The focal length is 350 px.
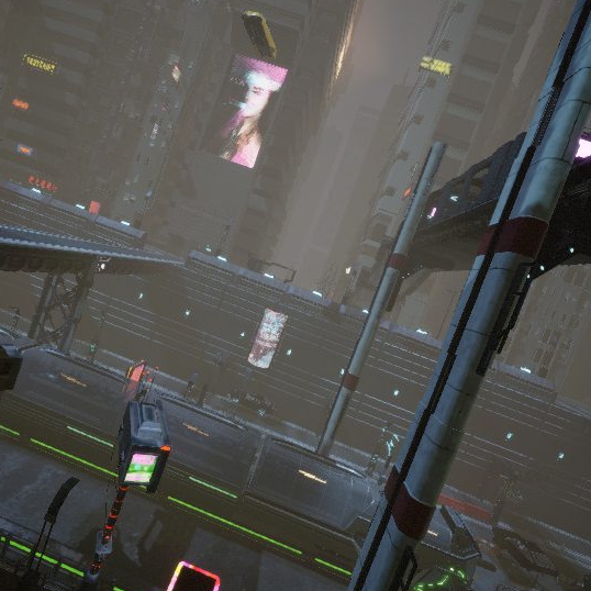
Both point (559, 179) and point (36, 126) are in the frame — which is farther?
point (36, 126)

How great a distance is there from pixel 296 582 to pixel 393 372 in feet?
73.1

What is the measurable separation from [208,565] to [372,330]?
55.4ft

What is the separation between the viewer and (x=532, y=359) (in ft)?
172

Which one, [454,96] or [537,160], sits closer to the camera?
[537,160]

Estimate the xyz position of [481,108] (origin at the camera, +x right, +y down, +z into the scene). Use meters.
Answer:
(27.35, -27.81, 53.18)

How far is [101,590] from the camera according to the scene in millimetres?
15759

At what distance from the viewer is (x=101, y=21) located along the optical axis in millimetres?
46641

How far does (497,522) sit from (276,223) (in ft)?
167

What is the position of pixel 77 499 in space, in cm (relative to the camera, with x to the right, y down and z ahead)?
(-1266, 1176, 1987)

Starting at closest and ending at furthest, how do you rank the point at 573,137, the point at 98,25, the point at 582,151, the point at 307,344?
the point at 573,137 → the point at 582,151 → the point at 307,344 → the point at 98,25

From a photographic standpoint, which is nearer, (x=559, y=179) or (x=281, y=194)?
(x=559, y=179)

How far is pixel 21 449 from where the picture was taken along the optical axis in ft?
71.1

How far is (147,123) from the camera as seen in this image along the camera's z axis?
4998 centimetres

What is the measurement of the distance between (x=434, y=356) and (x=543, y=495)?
18.0 metres

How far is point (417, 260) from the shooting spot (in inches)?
1001

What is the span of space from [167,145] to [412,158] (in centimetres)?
3786

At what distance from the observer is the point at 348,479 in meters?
32.0

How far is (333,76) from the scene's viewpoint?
2665 inches

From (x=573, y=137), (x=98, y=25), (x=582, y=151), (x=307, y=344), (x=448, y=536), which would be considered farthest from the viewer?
(x=98, y=25)

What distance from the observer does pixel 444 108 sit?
5350cm

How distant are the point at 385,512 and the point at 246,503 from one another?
12.2m

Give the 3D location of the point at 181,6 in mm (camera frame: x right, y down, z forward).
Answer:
(-17674, -44705, 52092)
